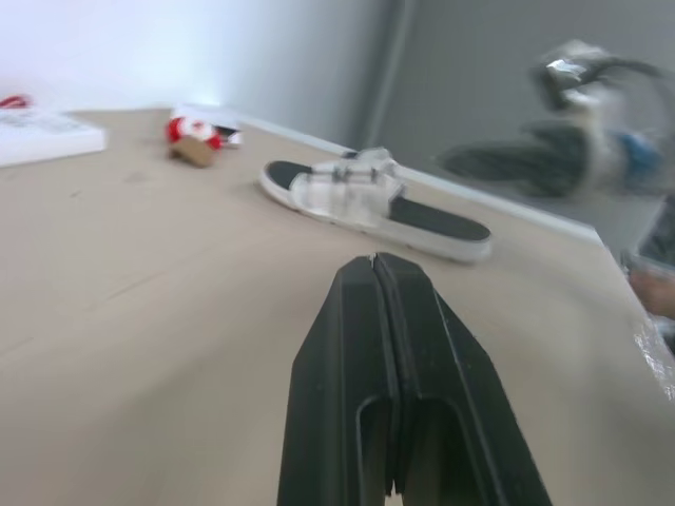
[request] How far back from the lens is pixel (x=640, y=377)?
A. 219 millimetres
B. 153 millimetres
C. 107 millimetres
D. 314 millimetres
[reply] D.
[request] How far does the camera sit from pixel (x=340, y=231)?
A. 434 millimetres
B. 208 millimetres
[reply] A.
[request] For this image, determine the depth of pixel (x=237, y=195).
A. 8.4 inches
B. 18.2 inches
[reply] B.
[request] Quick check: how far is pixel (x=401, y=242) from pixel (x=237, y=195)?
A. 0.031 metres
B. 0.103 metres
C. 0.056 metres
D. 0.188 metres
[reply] D.
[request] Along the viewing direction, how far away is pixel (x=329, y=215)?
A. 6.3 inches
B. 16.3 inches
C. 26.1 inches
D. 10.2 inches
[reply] B.
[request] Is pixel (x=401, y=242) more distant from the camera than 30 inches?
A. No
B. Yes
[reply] A.
